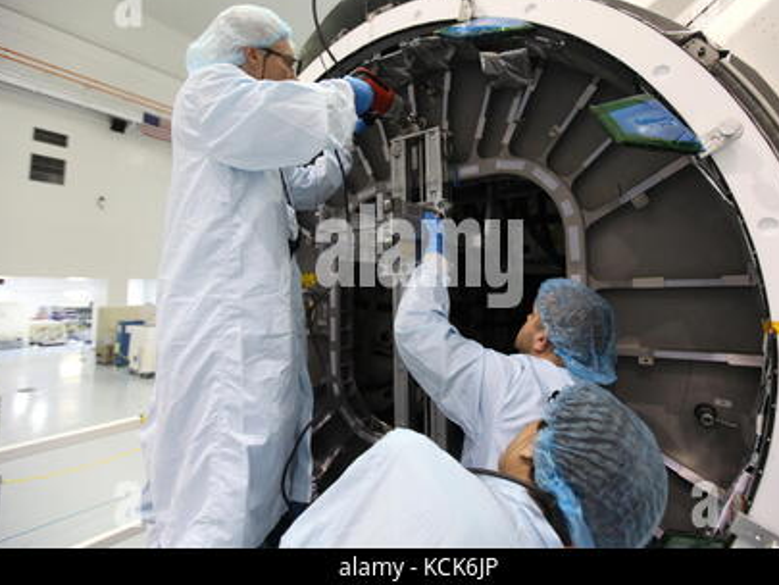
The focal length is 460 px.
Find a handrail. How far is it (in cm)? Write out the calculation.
Location: (112, 537)
Edge pixels: (72, 547), (143, 528)
Apparent size = √((143 − 72)² + (547 − 528)²) = 73 px
Actual size ≈ 33.6 cm
Depth = focal length × actual size ÷ apparent size = 460 × 33.6 ÷ 73 = 211.7 cm
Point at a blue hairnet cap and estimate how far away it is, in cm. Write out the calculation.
Location: (601, 468)
Edge pixels: (566, 389), (637, 547)
Apparent size = √((637 − 566)² + (547 − 389)²) = 173 px
Actual size ≈ 31.2 cm
Depth = focal length × actual size ÷ apparent size = 460 × 31.2 ÷ 173 = 83.0 cm
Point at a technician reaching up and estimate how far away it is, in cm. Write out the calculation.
Location: (239, 283)
Edge pixels: (208, 545), (266, 10)
Apparent size = √((266 − 208)² + (545 − 10)²) = 538 px
Actual size ≈ 138.9 cm
Depth = focal length × actual size ÷ apparent size = 460 × 138.9 ÷ 538 = 118.8 cm
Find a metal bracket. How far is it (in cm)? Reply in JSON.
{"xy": [754, 534], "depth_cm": 101.2}
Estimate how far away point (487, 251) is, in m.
2.082
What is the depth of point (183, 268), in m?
1.200
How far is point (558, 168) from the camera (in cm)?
164.0
